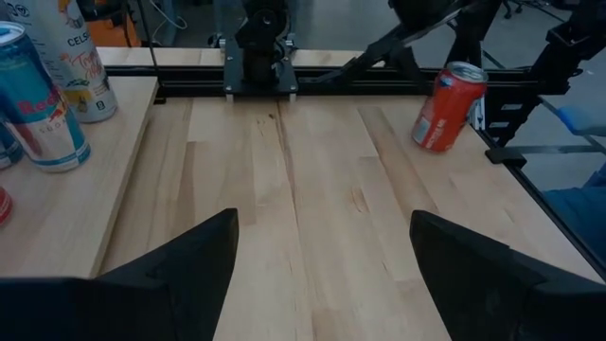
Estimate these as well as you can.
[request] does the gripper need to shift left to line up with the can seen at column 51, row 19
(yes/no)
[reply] yes
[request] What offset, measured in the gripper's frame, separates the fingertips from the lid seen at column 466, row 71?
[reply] Roughly 0.200 m to the right, 0.045 m up and 0.326 m forward.
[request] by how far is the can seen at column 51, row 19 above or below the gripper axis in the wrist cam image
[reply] Go 0.097 m up.
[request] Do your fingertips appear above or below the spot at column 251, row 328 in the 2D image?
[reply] In the 2D image, the fingertips are above the spot at column 251, row 328.
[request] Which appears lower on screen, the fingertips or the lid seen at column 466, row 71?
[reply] The fingertips are lower in the picture.
